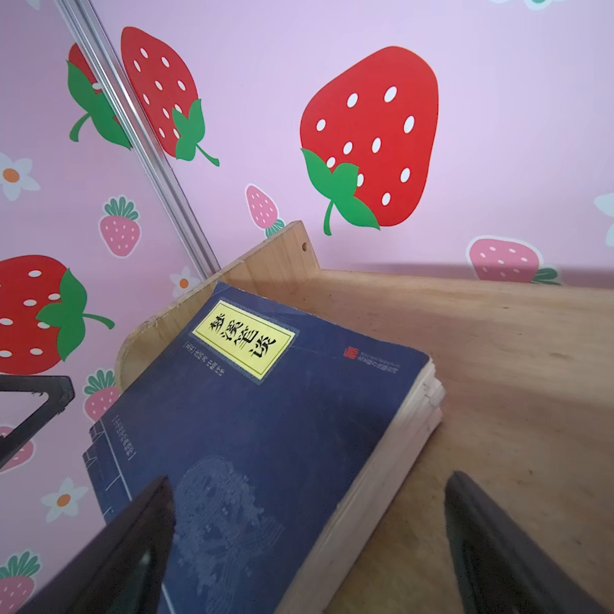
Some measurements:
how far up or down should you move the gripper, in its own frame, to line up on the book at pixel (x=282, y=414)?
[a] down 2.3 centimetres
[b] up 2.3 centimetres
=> [a]
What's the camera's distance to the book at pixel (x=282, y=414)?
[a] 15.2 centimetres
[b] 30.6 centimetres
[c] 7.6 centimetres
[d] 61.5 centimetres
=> [a]
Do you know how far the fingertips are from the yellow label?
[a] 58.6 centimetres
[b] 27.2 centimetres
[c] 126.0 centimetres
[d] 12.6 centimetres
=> [d]
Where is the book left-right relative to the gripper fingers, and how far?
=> left 1.1 centimetres
